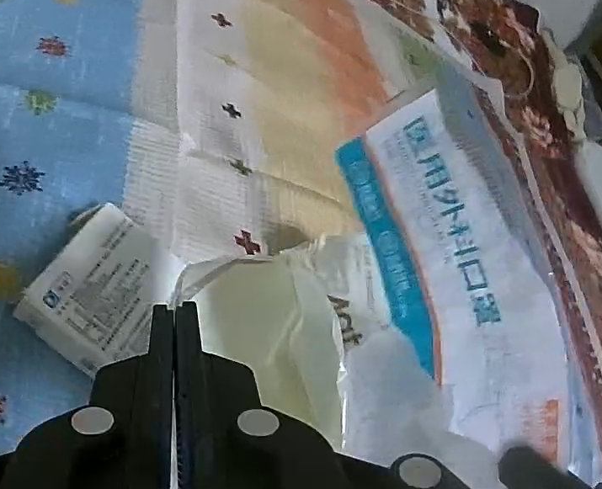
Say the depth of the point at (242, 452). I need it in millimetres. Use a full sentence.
The estimated depth of the point at (242, 452) from the camera is 77 millimetres.
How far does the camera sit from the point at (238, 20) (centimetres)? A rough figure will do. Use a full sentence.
Looking through the camera, the point at (238, 20) is about 46 centimetres away.
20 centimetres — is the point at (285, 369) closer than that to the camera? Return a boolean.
True
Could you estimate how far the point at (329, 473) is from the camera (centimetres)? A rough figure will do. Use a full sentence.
From the viewpoint of this photo, the point at (329, 473) is 7 centimetres away.
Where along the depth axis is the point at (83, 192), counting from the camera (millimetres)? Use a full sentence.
Along the camera's viewing axis, the point at (83, 192) is 262 millimetres out.
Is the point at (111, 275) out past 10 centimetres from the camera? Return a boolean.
True
